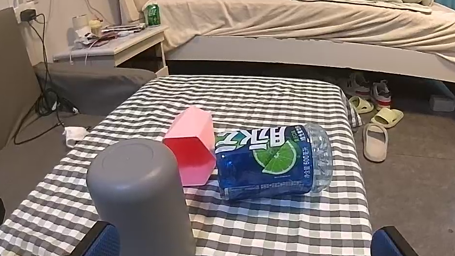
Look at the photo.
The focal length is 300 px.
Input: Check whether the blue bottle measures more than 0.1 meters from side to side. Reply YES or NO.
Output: NO
